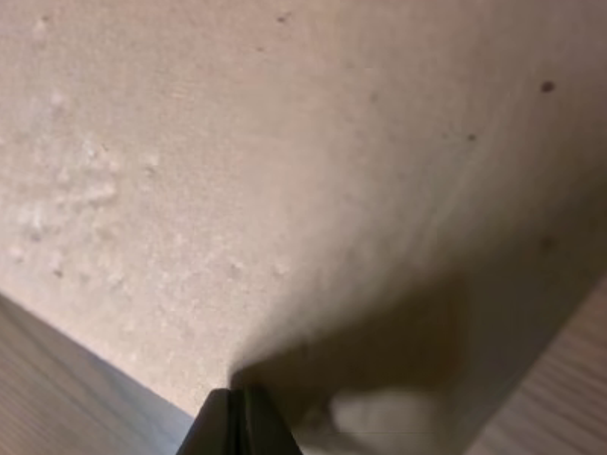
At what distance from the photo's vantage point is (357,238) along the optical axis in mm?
81

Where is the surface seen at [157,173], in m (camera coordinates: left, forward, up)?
(0.027, 0.088, 0.010)

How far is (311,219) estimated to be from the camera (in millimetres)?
82

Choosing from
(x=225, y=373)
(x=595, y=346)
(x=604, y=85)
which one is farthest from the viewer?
(x=595, y=346)

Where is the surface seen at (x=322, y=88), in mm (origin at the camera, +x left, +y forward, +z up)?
(-3, 78, 21)

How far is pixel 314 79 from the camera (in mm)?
78

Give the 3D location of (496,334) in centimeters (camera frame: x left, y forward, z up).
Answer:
(-2.9, 7.9, -1.6)

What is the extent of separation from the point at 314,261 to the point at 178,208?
0.027 meters

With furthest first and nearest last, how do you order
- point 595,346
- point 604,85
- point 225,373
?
1. point 595,346
2. point 225,373
3. point 604,85

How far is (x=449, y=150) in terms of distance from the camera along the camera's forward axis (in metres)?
0.074

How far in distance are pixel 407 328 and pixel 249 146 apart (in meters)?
0.039

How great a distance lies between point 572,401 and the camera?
17.7 centimetres

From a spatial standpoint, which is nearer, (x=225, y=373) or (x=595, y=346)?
(x=225, y=373)

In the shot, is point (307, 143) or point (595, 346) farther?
point (595, 346)

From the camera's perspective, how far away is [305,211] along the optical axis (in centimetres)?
8.2

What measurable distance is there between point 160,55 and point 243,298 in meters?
0.045

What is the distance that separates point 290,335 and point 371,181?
0.100 feet

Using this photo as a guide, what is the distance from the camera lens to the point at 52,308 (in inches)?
4.02

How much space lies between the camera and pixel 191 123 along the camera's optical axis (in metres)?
0.085

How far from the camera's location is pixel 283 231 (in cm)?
8.4

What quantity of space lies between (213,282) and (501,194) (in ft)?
0.162

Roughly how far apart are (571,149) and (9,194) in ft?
0.336
